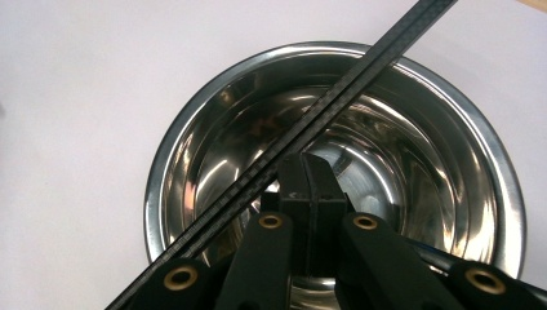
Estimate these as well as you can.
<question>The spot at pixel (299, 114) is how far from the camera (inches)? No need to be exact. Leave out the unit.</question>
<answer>6</answer>
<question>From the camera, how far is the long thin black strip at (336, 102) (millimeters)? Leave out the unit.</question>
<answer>96</answer>
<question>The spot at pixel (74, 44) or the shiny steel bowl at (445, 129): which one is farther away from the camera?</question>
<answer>spot at pixel (74, 44)</answer>
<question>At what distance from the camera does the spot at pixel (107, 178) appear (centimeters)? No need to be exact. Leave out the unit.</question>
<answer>17</answer>
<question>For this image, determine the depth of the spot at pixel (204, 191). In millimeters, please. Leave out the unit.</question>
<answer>133</answer>
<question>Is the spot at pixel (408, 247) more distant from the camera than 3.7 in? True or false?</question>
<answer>False.</answer>
